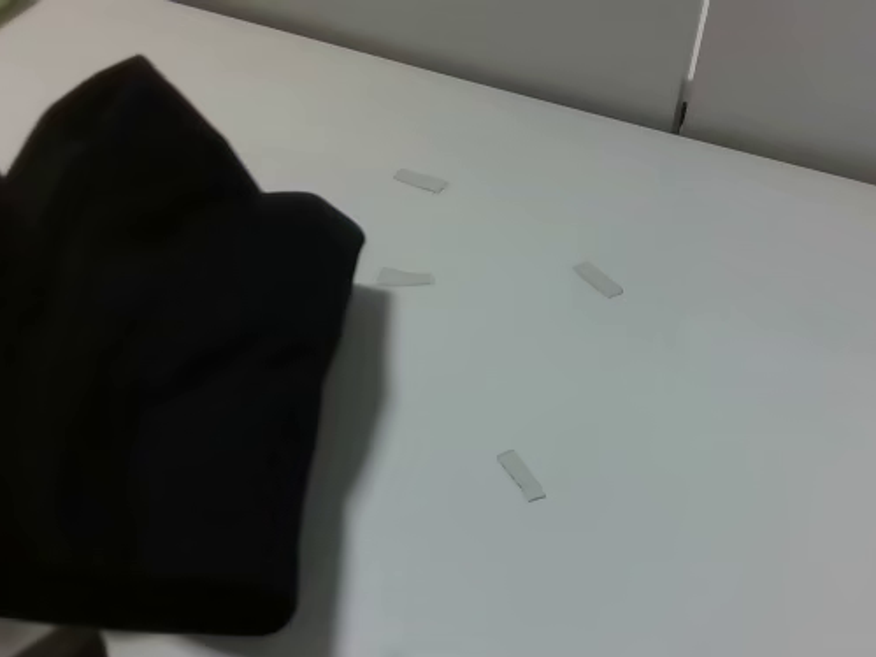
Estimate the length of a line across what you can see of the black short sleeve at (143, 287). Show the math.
Real size ≈ 25.0 cm
Endpoints: (143, 58), (143, 631)
Size in the image = 631 − 58 = 573 px
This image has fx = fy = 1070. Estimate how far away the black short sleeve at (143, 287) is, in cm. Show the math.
Depth = focal length × real size ÷ size in the image = 1070 × 25.0 ÷ 573 = 46.7 cm
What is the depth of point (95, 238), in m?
0.46
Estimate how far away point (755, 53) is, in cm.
64.6
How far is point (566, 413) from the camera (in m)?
0.52
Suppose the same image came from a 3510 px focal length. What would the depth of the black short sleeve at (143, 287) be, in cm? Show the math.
Depth = focal length × real size ÷ size in the image = 3510 × 25.0 ÷ 573 = 153.1 cm
